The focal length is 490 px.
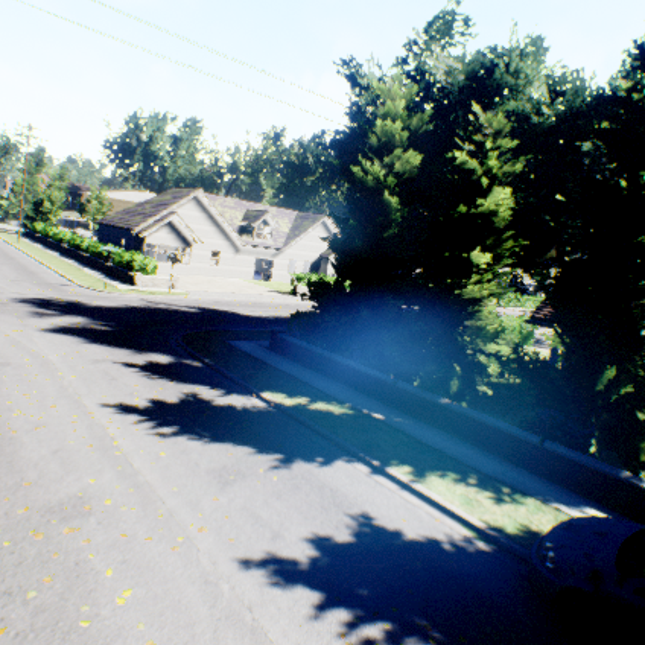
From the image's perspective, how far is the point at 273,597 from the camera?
21.5 feet

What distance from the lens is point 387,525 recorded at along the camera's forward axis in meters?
8.59

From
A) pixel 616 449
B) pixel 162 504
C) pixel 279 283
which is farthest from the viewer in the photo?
pixel 279 283

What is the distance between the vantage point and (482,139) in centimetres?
1410

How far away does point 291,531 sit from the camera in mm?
8008

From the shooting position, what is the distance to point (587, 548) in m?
6.83

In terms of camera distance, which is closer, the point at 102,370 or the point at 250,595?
the point at 250,595

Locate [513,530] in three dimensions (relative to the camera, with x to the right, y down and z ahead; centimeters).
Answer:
(335, 360, 882)

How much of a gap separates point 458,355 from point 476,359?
104cm

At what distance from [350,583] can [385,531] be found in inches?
60.3

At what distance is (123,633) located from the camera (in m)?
5.71

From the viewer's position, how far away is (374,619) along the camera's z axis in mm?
6435

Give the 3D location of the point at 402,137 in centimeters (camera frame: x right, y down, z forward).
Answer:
(277, -643, 1632)

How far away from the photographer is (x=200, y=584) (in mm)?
6593

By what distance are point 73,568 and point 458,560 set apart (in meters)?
5.51

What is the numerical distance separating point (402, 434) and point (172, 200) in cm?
3681

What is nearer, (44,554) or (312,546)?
(44,554)

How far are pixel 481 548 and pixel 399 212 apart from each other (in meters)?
11.0

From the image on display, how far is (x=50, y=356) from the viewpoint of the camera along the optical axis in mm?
14916

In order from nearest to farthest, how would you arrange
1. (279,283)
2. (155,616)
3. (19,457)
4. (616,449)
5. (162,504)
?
(155,616) < (162,504) < (19,457) < (616,449) < (279,283)

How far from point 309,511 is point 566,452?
6128 mm

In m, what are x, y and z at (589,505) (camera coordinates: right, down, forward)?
(5.46, 3.70, 10.20)

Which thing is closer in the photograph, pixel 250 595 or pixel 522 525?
pixel 250 595
